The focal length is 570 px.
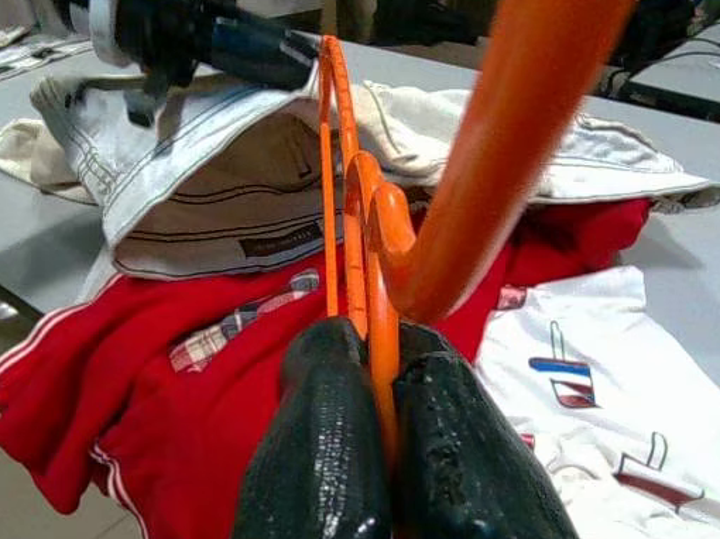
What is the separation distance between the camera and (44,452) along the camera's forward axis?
29.7 cm

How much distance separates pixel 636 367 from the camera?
0.347m

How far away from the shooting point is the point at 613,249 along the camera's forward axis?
0.398 metres

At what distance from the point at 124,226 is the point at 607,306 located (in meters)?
0.308

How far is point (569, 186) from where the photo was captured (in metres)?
0.382

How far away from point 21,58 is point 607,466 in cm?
86.0

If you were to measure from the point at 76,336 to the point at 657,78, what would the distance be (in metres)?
0.880

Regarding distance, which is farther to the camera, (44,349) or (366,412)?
(44,349)

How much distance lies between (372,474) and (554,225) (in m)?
0.374

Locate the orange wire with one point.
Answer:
(356, 237)

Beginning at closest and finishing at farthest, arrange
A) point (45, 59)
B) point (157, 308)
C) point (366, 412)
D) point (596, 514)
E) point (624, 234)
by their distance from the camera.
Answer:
1. point (366, 412)
2. point (596, 514)
3. point (157, 308)
4. point (624, 234)
5. point (45, 59)

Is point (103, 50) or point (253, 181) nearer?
point (103, 50)

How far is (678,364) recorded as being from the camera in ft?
1.144

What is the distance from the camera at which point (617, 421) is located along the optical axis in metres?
0.311

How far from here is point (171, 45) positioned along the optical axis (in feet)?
0.948

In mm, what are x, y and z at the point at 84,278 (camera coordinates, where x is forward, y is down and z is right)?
(373, 6, -186)

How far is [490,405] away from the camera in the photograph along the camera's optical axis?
0.068 meters

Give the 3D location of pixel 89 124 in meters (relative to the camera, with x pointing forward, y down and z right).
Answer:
(0.344, -0.089, -0.167)
